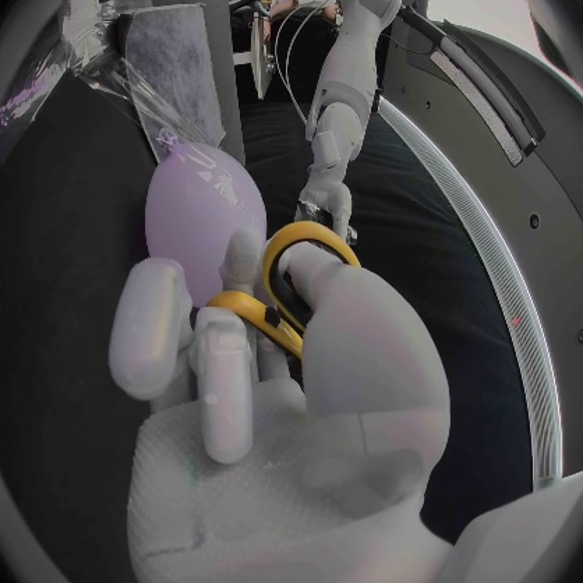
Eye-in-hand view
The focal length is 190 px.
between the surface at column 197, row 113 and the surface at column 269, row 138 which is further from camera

The surface at column 269, row 138

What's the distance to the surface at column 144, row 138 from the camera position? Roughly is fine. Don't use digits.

Seventeen centimetres

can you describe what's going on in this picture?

a pale robotic hand is in the foreground, with its fingers and thumb around the yellow and black handles of some tool. behind it there's a light purple balloon by some clear plastic wrap, and another robot arm reaches in from the top. the surface below is dark, with a curved grey panel along the right side.

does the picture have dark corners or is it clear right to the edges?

the corners are dark, like a fisheye view

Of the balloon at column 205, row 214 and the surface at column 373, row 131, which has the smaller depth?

The balloon at column 205, row 214

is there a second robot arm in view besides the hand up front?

yes, near the top

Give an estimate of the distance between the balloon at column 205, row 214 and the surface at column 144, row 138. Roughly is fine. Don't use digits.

Fifteen centimetres

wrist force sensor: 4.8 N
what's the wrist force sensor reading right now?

4.8 N

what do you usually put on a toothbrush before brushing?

toothpaste

